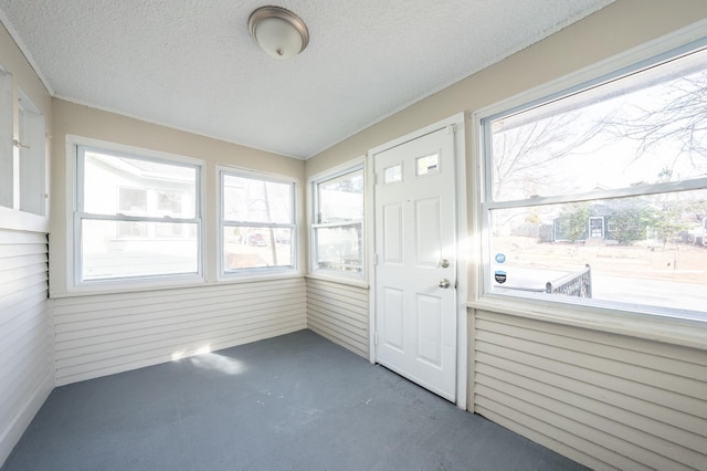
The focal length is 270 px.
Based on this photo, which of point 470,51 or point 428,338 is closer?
point 470,51

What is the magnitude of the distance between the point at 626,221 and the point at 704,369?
2.41 ft

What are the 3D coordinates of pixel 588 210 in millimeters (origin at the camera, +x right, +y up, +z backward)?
(1388, 147, -1593)

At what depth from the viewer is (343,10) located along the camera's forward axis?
1500mm

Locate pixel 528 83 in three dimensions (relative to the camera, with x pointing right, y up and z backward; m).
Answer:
(1.15, 1.00, -1.76)

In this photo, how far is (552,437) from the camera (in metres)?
1.65

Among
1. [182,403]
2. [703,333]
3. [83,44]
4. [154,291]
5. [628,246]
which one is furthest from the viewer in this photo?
[154,291]

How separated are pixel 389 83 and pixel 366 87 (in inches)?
7.7

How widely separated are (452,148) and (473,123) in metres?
0.22

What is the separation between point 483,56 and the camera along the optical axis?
1883mm

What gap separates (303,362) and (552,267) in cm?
240

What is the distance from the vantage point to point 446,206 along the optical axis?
7.18 ft

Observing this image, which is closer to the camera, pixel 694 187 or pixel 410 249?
pixel 694 187

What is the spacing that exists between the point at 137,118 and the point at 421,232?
302 centimetres

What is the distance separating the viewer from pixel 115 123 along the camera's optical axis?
103 inches

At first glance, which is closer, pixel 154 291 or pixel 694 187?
pixel 694 187

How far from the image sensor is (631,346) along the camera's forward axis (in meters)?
1.40

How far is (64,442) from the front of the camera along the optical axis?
172cm

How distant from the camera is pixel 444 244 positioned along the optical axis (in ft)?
7.26

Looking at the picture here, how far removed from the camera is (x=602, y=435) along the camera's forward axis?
4.86ft

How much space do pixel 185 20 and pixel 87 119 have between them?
1.76 meters

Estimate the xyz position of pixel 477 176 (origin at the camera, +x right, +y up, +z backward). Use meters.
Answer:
(0.93, 0.44, -2.01)

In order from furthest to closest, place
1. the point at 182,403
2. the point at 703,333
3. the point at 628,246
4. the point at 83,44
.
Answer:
the point at 182,403 > the point at 83,44 > the point at 628,246 > the point at 703,333
